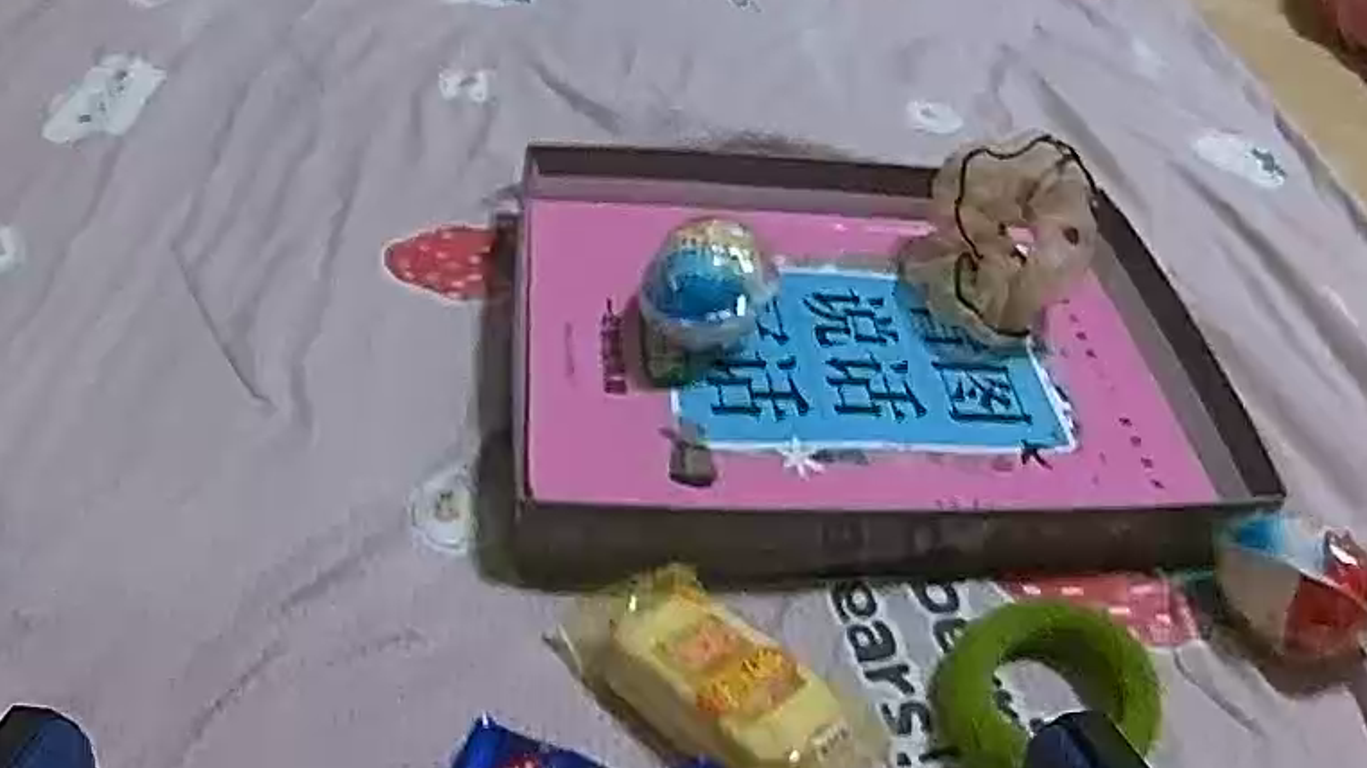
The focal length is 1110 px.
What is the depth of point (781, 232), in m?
0.53
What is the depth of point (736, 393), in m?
0.45
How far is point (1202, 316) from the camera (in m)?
0.50
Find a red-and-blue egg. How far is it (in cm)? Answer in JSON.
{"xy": [1296, 587], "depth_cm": 33.1}
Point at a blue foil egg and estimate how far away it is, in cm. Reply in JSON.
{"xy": [707, 277], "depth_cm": 43.1}
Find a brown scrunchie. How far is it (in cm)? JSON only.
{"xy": [1018, 246], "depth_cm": 47.7}
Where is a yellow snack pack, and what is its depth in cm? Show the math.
Location: (716, 677)
Endpoints: (679, 753), (769, 637)
Apparent size = √((769 - 679)² + (753 - 637)²) = 147 px
Real size ≈ 4.5 cm
Depth = focal length · real size / apparent size = 1110 · 4.5 / 147 = 34.0 cm
